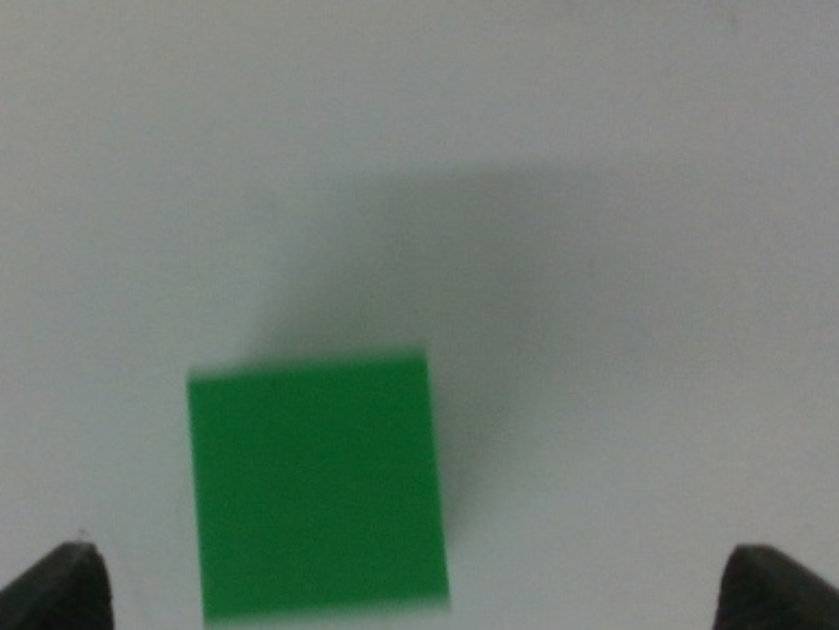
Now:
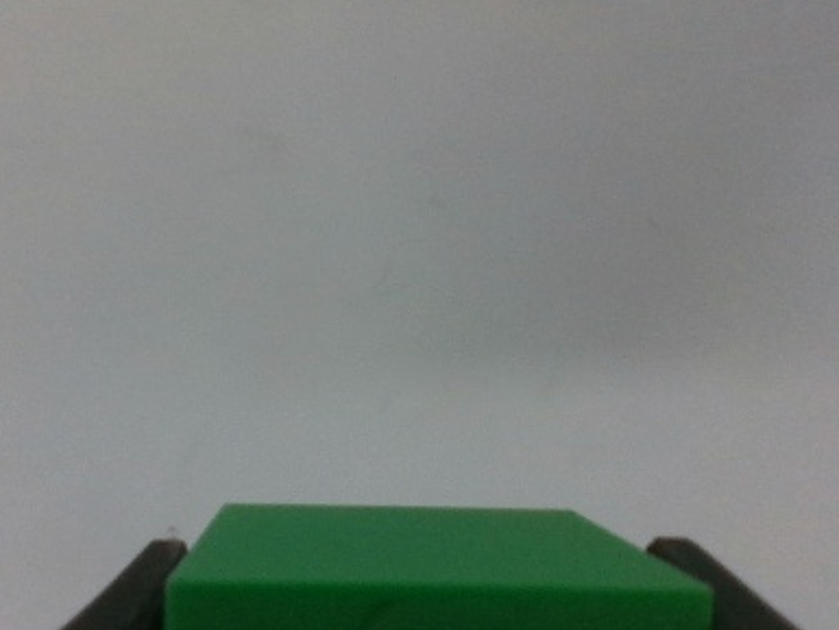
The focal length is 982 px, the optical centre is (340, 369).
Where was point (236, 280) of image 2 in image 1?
[246, 312]
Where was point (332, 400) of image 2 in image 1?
hidden
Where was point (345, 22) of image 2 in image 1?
[330, 110]
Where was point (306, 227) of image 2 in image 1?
[301, 271]
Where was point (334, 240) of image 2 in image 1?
[323, 280]
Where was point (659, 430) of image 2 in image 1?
[590, 431]
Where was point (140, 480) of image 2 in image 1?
[172, 470]
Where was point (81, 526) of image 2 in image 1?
[127, 506]
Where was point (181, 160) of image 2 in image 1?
[204, 220]
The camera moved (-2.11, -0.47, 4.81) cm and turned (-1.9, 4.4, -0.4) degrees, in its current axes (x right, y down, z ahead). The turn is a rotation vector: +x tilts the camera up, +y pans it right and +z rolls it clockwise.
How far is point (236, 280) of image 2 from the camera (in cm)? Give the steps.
Same point in image 1: (246, 312)
Lens distortion: small
Without the rotation = (246, 312) rotated by (1.9, -4.4, 0.4) degrees = (169, 278)
Parallax in x = 169 - 236 = -67 px
Pixels from centre = 169 - 340 = -171 px
Depth = (focal length * move right - pixels from centre * move ahead) / parallax = (982 * (-2.11) - (-171) * 4.81) / (-67) = (-2072.02 - (-822.51)) / (-67) = -1249.51 / (-67) = 18.6 cm
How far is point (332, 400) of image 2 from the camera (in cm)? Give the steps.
Same point in image 1: hidden, so can't triangulate
Depth by eye: about 19.0 cm
